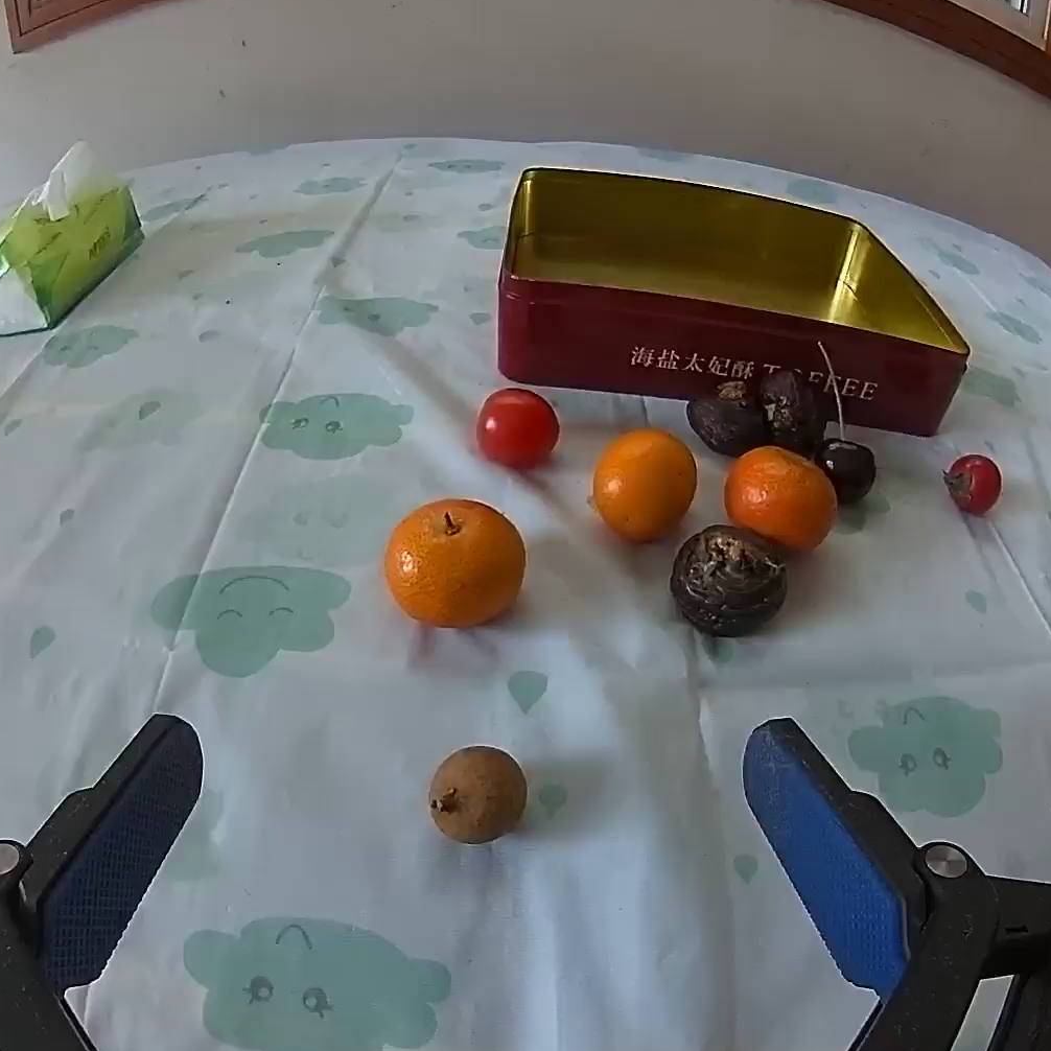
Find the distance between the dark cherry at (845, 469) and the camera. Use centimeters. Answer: I'd say 22.6 cm.
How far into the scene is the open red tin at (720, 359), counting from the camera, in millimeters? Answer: Around 259 mm.
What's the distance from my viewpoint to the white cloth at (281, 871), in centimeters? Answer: It's 14.9 cm away.
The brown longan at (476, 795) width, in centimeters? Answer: 2.5 cm or so.
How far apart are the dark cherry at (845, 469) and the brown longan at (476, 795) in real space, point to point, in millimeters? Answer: Close to 190 mm.
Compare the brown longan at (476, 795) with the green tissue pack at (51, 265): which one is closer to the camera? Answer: Pretty sure it's the brown longan.
